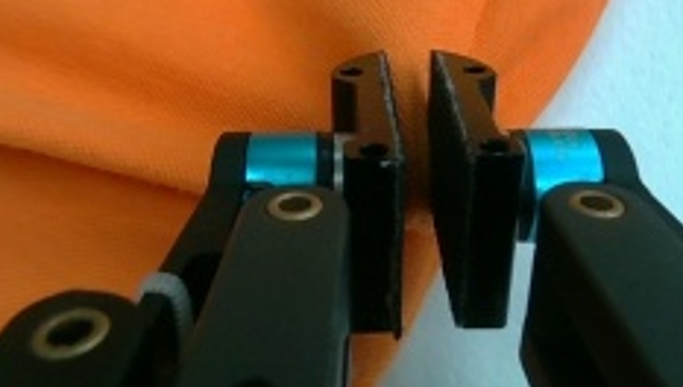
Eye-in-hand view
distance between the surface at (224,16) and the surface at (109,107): 0.031 m
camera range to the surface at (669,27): 0.145 m
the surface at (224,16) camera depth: 0.133 m
